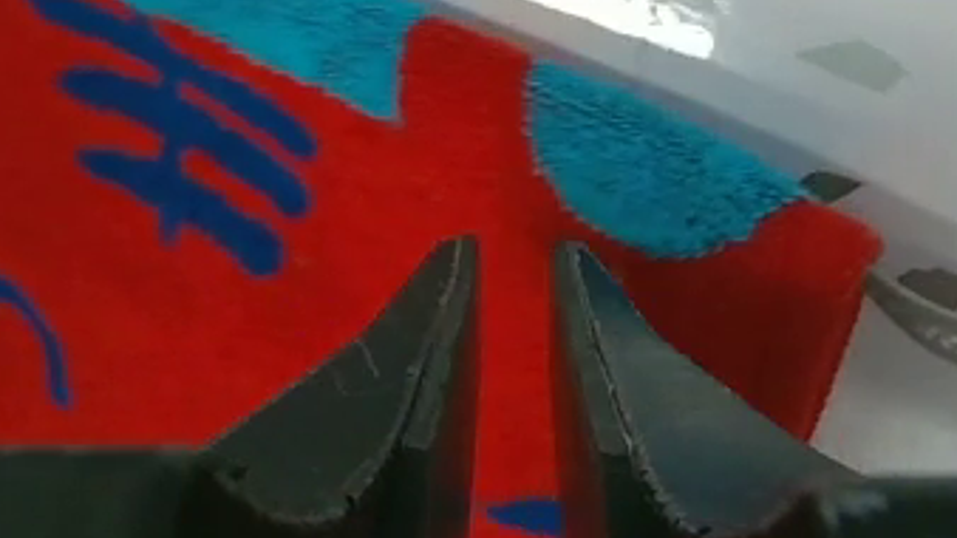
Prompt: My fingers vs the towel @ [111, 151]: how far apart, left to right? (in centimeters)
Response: 7.9 left

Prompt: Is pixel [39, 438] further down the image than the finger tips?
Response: yes

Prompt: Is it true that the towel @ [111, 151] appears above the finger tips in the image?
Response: yes

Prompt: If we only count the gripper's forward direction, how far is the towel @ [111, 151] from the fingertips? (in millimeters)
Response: 55

